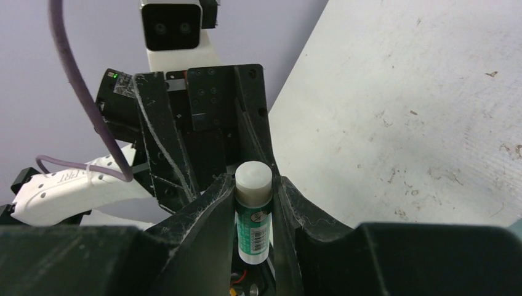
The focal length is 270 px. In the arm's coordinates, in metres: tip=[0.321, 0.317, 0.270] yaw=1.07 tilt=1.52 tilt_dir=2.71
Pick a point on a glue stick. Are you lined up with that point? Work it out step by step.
Glue stick: at (252, 172)
Spot straight below the gripper: (469, 248)
Offset right in the picture ~ 0.018 m, after correcting for the viewing angle (in raw pixels, the point is left of the landing spot)
Offset up in the picture ~ -0.007 m, after correcting for the viewing angle (in raw pixels, the point is above the landing spot)
Picture right, in the arm's axes = (cos(yaw), sin(yaw)) = (cos(1.07), sin(1.07)) = (0.480, 0.877)
Picture up, in the arm's axes = (-sin(yaw), cos(yaw)) = (-0.877, 0.480)
Move = offset right * picture right + offset up * picture up = 0.018 * (0.480, 0.877) + (-0.007) * (-0.877, 0.480) = (0.015, 0.012) m
Target = tip + move = (0.321, 0.317) + (0.015, 0.012) = (0.336, 0.329) m
Length of the move = sqrt(0.015**2 + 0.012**2) = 0.019 m
Lined up (within 0.02 m)? 0.019 < 0.02, so yes
